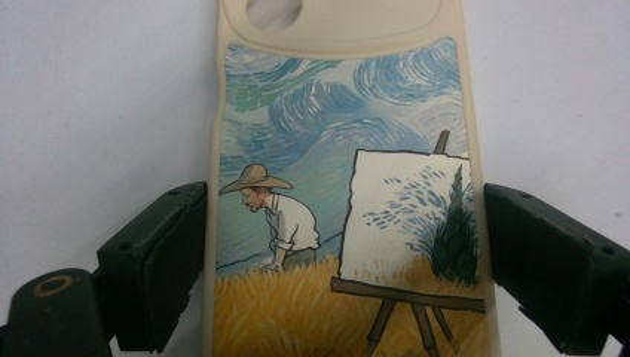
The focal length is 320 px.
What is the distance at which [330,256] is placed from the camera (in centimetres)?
8.1

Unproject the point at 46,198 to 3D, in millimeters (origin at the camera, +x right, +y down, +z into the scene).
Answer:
(-93, 7, 111)

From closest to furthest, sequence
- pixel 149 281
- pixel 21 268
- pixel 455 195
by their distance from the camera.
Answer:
pixel 149 281, pixel 455 195, pixel 21 268

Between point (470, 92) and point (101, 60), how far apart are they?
128 mm

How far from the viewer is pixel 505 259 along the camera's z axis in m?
0.080

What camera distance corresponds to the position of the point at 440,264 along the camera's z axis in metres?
0.080

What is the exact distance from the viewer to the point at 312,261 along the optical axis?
0.264 feet

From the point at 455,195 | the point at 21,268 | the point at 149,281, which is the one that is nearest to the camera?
the point at 149,281

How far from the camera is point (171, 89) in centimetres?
11.6

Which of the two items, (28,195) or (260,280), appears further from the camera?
(28,195)

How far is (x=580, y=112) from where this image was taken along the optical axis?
113 millimetres

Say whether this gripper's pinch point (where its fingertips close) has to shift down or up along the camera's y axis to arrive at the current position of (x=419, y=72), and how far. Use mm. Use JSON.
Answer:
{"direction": "up", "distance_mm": 39}

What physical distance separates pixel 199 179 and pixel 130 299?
0.055m

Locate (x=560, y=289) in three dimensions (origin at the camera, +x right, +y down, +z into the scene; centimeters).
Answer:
(5.0, 2.3, 6.5)

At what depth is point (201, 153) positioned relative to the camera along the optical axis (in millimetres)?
112

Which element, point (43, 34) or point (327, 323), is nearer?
point (327, 323)

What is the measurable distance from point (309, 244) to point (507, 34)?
0.351ft

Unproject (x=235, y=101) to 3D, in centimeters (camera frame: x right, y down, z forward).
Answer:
(-2.3, -2.2, 9.2)

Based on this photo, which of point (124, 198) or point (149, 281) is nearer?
point (149, 281)

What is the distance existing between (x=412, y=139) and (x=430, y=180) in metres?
0.012

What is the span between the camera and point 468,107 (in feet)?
0.301

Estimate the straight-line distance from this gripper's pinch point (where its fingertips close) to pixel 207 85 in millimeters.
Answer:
64

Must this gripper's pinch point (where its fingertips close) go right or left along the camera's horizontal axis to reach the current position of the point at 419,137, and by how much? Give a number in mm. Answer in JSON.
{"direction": "right", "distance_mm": 19}

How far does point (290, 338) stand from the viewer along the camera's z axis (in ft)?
0.251

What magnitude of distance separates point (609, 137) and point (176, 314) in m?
0.147

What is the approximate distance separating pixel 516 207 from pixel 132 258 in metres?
0.084

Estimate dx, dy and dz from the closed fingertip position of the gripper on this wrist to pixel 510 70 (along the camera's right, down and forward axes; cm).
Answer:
(6.1, -4.7, 0.3)
